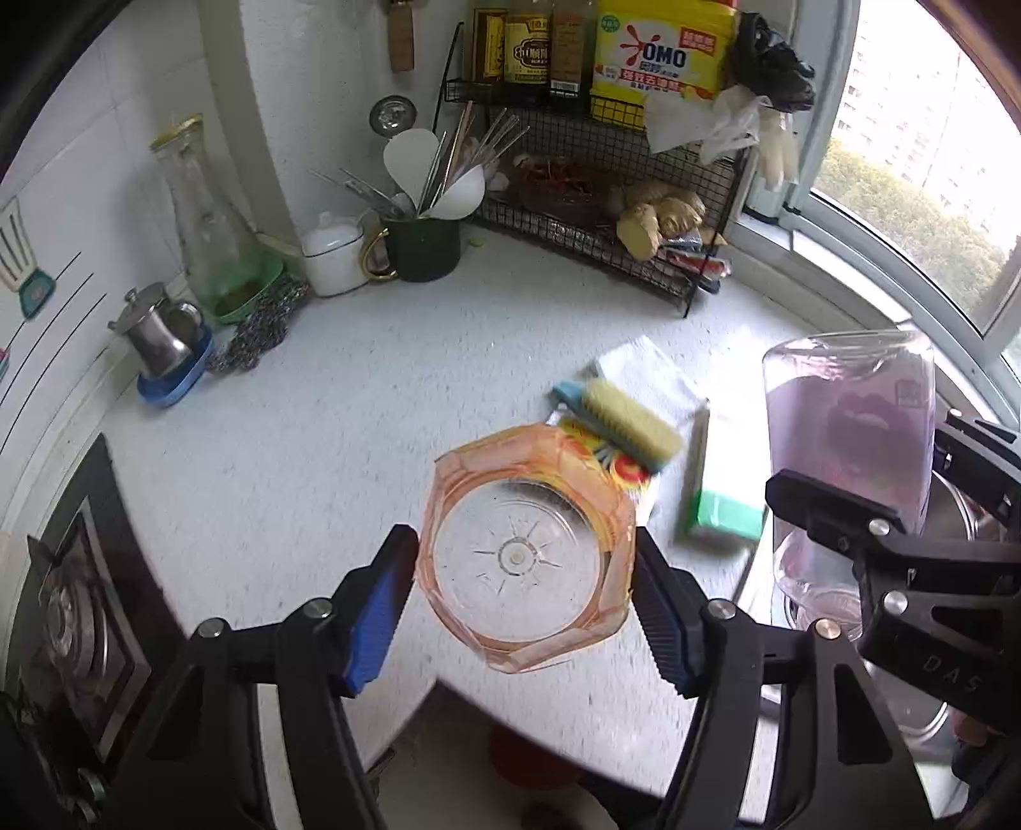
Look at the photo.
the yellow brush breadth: 4 cm
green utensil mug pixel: (422, 246)
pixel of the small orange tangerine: not in the image
